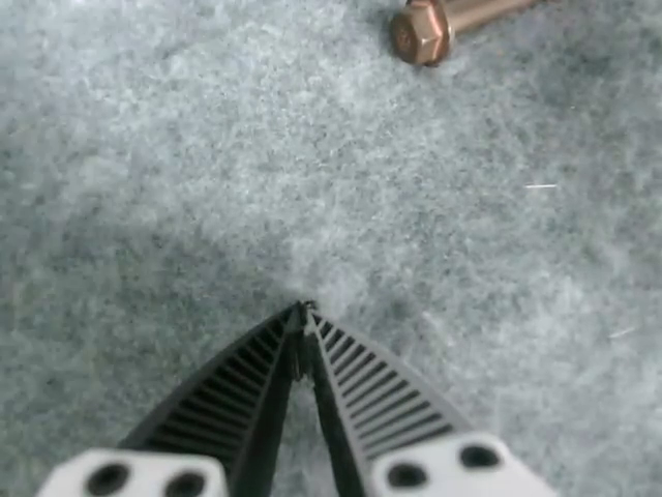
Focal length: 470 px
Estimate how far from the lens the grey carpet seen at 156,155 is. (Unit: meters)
0.123 meters

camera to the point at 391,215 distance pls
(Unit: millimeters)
130 millimeters

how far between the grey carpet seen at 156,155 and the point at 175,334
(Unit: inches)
1.9 inches

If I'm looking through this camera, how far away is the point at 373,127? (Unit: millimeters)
130 millimeters

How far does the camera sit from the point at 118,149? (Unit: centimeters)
12.2 centimeters

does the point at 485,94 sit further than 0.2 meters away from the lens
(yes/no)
no

